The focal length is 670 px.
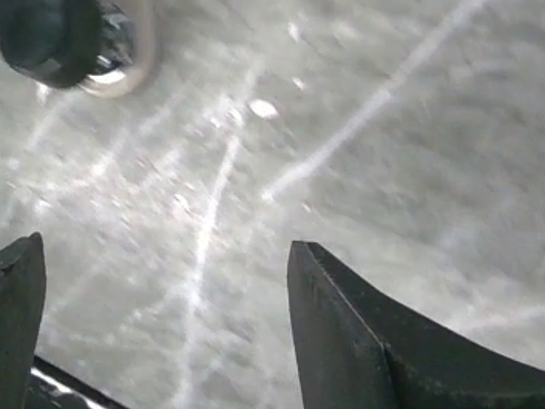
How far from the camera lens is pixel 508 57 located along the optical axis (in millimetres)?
220

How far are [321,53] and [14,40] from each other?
10.2cm

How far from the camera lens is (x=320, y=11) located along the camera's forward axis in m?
0.229

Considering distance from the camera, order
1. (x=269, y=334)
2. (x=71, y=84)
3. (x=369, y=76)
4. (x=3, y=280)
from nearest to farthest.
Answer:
(x=3, y=280)
(x=71, y=84)
(x=369, y=76)
(x=269, y=334)

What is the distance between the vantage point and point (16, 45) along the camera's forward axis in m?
0.189

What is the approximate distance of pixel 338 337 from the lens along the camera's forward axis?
9.8 cm

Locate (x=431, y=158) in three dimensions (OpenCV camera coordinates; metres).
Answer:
(0.052, -0.016, 0.231)

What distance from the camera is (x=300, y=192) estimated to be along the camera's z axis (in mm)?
242

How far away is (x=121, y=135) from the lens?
251mm

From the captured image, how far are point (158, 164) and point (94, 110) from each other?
1.29 inches

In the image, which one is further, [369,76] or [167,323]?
[167,323]

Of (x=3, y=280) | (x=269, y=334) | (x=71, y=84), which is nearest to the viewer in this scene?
(x=3, y=280)

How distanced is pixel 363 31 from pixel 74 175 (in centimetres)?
12.2

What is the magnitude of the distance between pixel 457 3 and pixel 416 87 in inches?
1.15

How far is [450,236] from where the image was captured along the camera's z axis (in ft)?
0.770

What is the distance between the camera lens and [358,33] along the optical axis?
228 millimetres

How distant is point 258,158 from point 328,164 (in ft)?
0.082

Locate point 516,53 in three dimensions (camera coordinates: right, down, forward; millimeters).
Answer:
(76, -48, 220)

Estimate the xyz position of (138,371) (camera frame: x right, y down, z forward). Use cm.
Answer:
(-5.5, 6.7, 26.8)

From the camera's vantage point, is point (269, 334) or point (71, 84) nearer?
point (71, 84)

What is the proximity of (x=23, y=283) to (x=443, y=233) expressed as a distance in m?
0.152

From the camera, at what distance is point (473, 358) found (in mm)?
84
